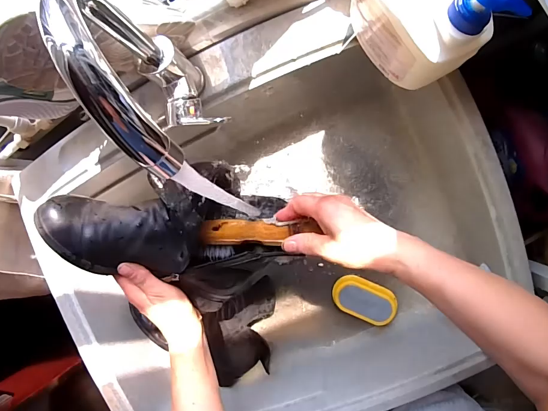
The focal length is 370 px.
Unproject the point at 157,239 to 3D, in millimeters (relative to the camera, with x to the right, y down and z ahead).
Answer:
(-119, 34, 365)

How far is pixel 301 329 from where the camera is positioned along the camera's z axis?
2.168ft

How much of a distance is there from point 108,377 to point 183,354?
23.0cm

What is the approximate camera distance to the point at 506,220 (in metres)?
0.423

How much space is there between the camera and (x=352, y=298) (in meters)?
0.588

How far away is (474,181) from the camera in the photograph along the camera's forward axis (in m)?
0.455

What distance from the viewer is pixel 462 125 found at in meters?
0.433

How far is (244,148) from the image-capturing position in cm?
65.0

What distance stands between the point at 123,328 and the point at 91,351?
3.39 inches

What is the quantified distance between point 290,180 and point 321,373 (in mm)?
337

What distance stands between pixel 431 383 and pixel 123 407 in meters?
0.481

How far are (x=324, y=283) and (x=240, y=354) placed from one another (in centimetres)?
19.2

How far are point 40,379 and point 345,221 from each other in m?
0.509

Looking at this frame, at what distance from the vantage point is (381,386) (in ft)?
1.537

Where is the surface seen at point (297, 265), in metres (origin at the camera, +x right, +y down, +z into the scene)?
(0.041, 0.105, 0.641)

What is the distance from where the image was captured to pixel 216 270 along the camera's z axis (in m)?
0.383

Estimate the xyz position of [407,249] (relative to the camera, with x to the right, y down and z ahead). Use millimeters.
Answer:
(125, 38, 329)

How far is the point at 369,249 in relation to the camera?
340 mm
